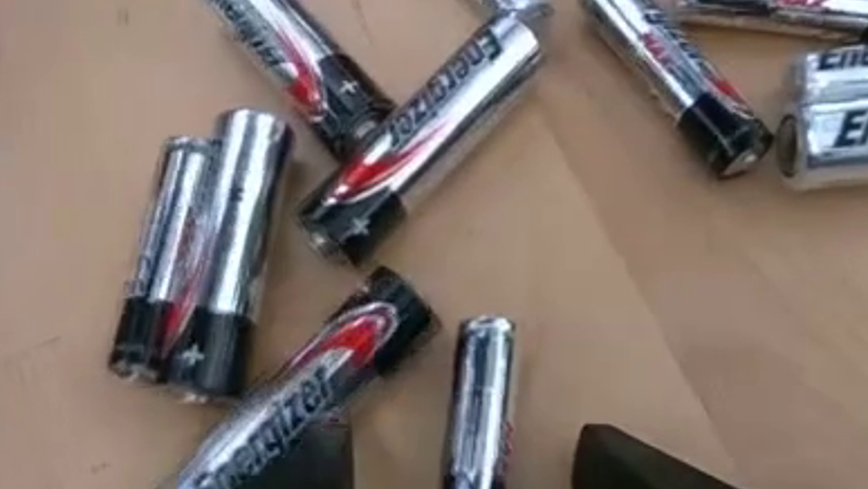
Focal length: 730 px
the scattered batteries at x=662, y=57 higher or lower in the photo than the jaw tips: higher
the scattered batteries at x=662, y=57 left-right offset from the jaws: right by 0.030 m
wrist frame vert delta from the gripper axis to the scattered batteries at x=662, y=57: up by 0.057 m
